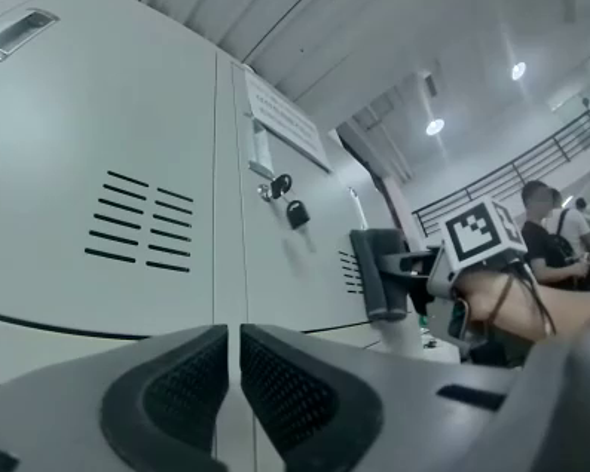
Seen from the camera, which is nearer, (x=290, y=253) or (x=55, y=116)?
(x=55, y=116)

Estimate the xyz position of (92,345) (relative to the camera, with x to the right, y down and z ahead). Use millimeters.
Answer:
(-95, 59, 77)

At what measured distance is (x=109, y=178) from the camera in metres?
0.108

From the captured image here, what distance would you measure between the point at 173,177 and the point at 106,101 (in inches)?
3.45

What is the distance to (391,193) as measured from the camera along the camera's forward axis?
5909 mm

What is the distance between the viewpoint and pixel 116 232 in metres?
0.105

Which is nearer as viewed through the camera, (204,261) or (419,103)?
(204,261)

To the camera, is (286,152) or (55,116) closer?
(55,116)

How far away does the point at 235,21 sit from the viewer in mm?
934

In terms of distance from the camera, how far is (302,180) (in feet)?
1.072

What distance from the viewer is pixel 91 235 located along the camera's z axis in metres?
0.091

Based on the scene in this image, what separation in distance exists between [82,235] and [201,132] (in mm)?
151

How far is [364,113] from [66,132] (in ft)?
16.834

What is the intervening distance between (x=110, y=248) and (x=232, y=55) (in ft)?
5.132

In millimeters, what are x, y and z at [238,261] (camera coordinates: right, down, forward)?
(-44, 21, 176)

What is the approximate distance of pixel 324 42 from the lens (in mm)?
1170

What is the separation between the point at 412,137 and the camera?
5.107 metres

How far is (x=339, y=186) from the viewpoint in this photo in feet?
1.470

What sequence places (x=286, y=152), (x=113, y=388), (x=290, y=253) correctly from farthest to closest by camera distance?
(x=286, y=152) → (x=290, y=253) → (x=113, y=388)

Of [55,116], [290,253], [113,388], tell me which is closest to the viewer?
[113,388]

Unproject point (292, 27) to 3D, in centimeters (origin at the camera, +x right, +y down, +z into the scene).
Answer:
(6.3, -124.0, 104.8)

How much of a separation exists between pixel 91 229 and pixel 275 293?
0.151 meters

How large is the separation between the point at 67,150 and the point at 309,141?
1.299ft
